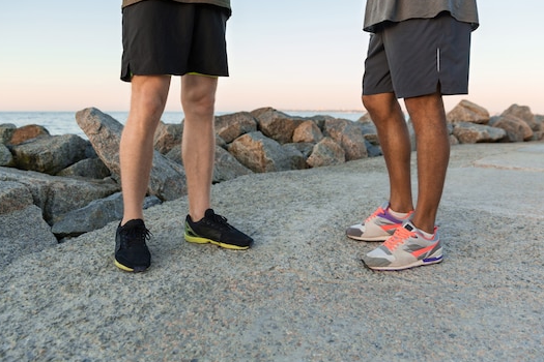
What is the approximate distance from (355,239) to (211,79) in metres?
1.00

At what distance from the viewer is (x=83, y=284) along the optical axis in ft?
5.30

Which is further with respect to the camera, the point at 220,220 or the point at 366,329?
the point at 220,220

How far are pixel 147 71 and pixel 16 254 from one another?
39.9 inches

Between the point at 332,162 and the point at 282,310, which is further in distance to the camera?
the point at 332,162

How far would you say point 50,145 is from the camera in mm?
4042

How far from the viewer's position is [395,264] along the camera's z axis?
5.74 feet

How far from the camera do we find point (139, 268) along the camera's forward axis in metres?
1.71

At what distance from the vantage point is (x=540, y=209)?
2.61 metres

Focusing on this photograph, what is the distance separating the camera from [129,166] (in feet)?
6.09

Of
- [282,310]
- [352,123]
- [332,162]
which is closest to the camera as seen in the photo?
[282,310]

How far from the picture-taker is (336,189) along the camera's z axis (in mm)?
3212

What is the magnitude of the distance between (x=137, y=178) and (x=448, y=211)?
1.75m

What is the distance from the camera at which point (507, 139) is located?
8029 millimetres

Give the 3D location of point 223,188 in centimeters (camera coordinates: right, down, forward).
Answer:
(-35, 6, 321)

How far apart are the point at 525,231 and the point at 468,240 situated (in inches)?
14.1

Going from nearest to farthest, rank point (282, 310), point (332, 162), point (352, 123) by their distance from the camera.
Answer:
point (282, 310), point (332, 162), point (352, 123)

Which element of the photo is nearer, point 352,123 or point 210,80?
point 210,80

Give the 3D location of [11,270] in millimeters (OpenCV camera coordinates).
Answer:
(-1001, 344, 1746)

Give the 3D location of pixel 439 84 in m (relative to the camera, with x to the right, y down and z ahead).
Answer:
(0.67, -0.39, 1.77)

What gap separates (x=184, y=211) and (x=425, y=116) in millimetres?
1437

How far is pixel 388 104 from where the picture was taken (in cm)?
210

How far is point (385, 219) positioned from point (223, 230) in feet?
2.54
